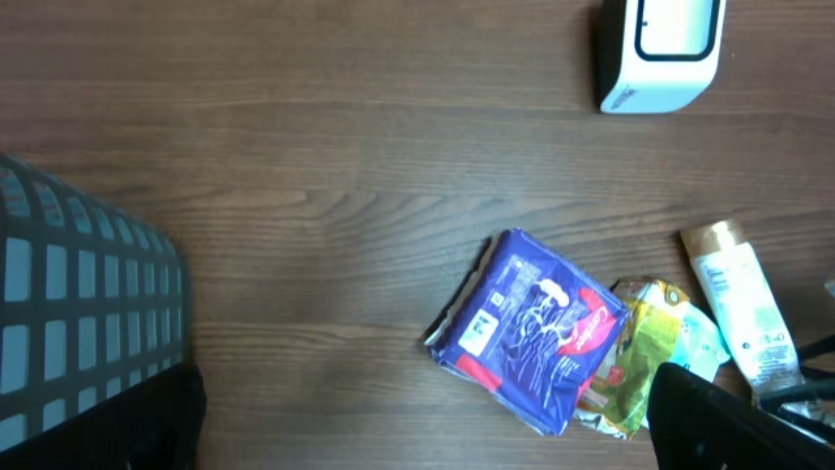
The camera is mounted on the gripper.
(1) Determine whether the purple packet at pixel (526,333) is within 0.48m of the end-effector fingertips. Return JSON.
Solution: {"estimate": true}
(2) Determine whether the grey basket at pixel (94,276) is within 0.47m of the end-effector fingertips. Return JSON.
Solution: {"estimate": true}
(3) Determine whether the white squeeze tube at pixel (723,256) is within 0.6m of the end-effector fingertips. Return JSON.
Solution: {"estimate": true}
